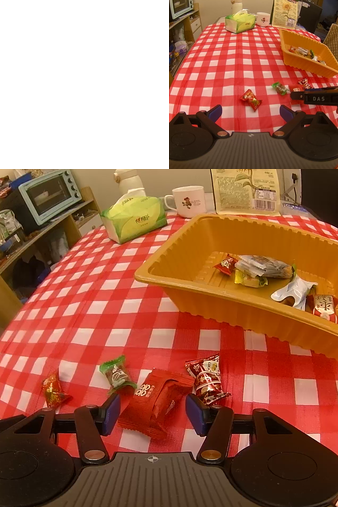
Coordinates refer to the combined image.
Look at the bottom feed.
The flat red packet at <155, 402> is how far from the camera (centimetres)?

15.2

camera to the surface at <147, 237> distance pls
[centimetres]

41.4

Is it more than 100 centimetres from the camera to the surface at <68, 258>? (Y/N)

N

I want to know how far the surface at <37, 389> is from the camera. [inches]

8.2

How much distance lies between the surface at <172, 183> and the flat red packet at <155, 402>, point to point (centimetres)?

126.3

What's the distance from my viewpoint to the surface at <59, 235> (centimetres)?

95.8

